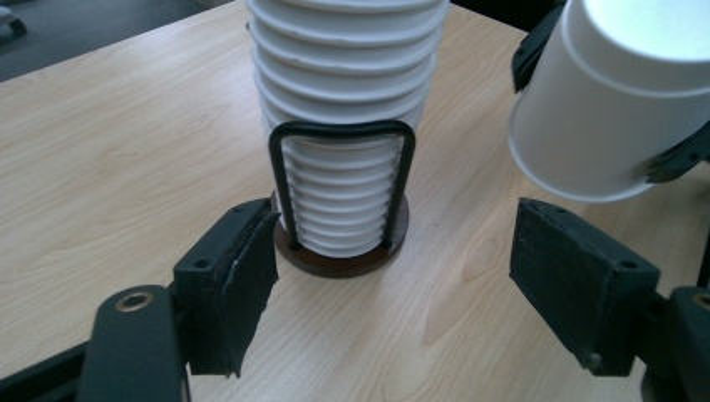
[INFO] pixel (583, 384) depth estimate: 8.5 in
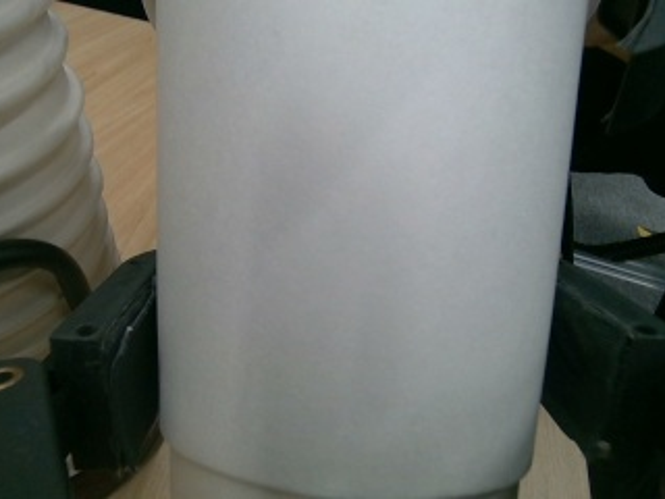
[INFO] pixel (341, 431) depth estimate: 2.4 in
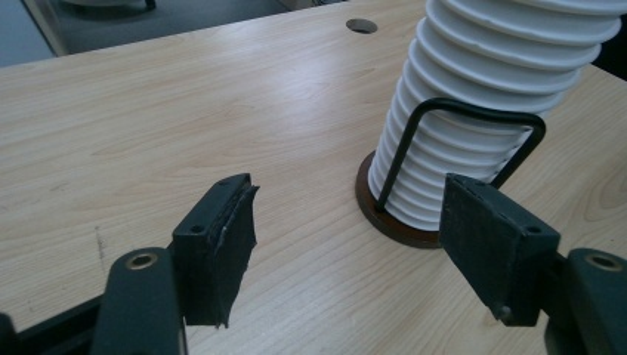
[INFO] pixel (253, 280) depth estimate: 8.8 in
